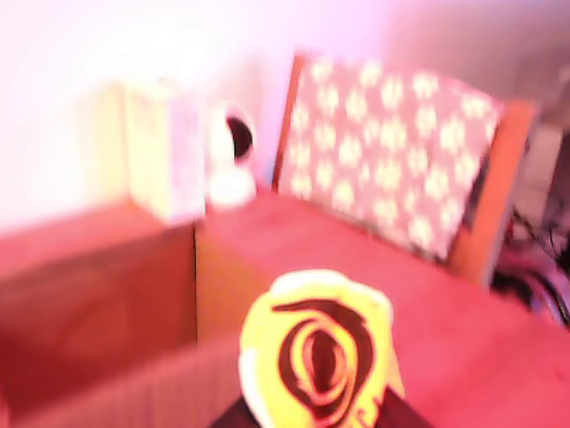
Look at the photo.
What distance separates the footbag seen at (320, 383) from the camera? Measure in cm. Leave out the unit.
9.7
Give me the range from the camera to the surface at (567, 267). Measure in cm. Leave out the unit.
110.9
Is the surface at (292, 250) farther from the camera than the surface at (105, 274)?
yes
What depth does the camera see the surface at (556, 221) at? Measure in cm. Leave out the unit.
143.9
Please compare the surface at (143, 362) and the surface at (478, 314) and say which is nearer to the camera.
surface at (143, 362)
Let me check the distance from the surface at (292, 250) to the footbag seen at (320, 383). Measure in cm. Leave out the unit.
61.4
